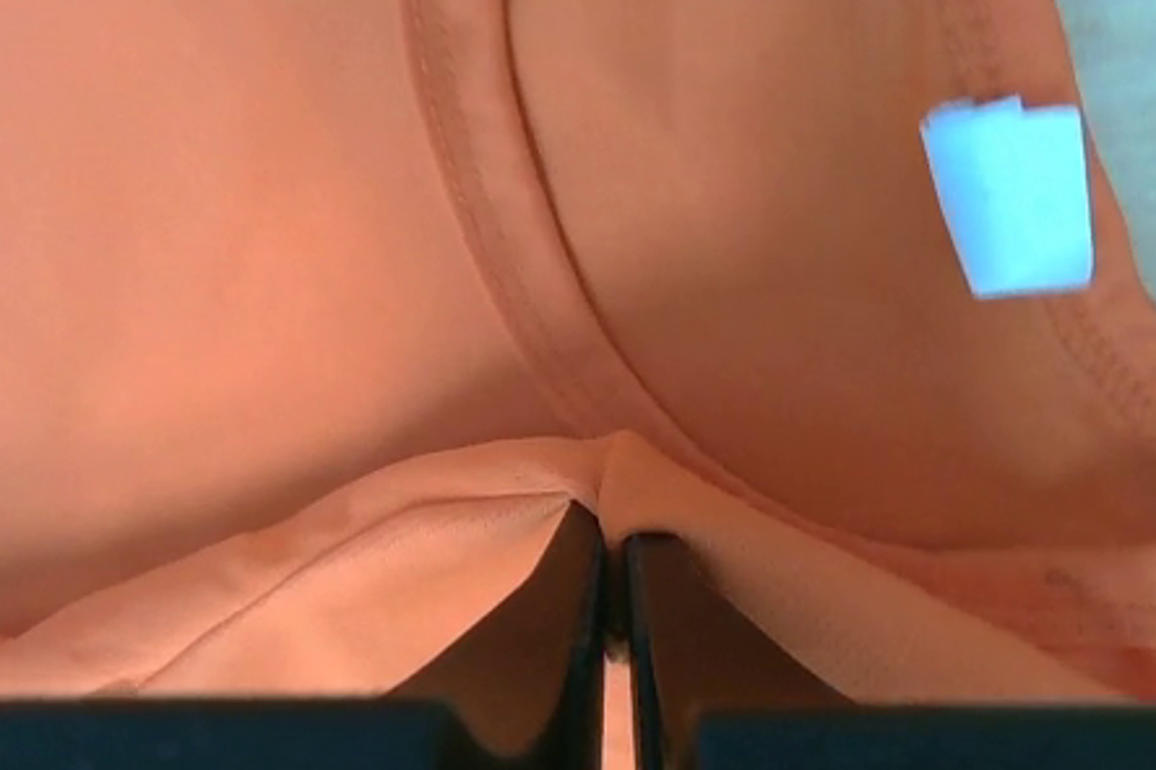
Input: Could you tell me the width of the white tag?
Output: 0.018 m
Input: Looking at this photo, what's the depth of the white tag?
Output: 0.129 m
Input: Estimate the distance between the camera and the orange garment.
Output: 0.151 m
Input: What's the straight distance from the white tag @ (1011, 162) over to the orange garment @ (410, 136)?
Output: 0.085 m
